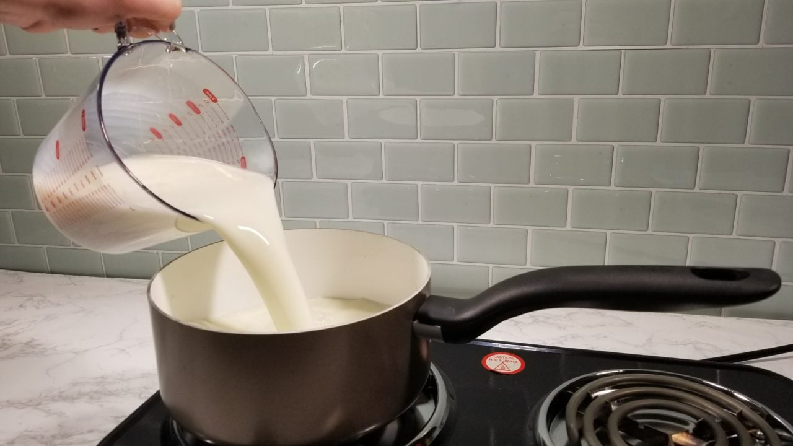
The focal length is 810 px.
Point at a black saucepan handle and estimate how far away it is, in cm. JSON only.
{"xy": [594, 293], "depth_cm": 44.6}
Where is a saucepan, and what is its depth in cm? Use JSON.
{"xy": [363, 349], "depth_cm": 42.5}
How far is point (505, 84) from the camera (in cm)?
66.4
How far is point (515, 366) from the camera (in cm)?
54.7
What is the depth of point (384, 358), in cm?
43.5
